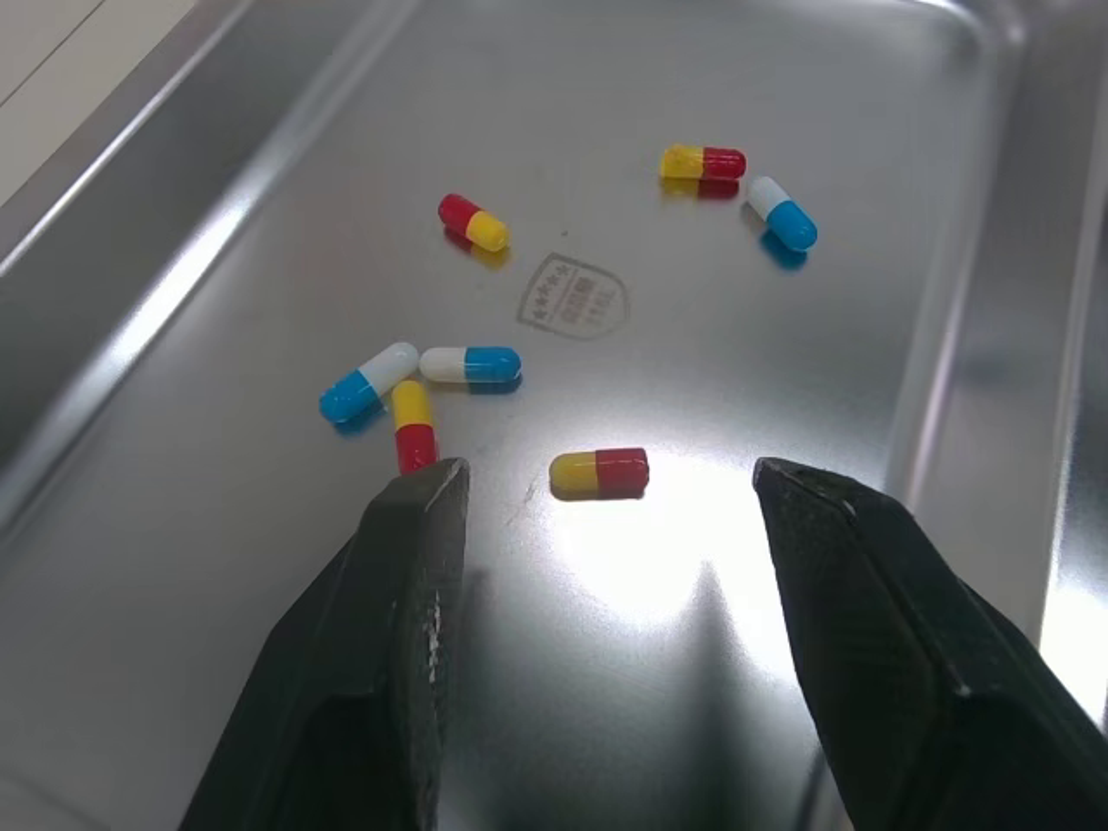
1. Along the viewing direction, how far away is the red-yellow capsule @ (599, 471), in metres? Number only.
0.13
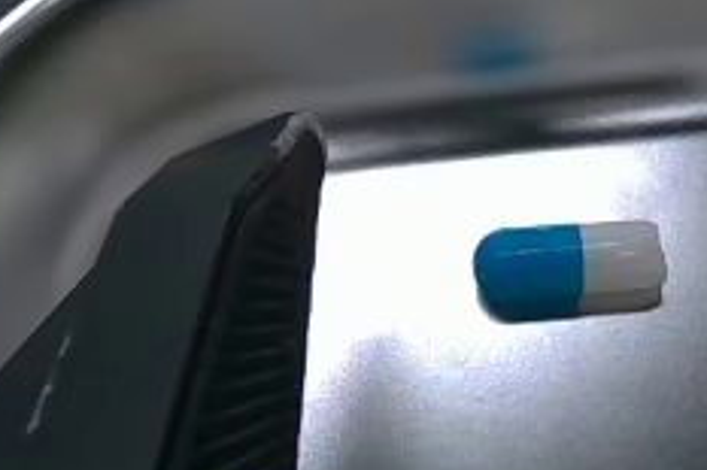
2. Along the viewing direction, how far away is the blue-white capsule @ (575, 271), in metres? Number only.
0.13
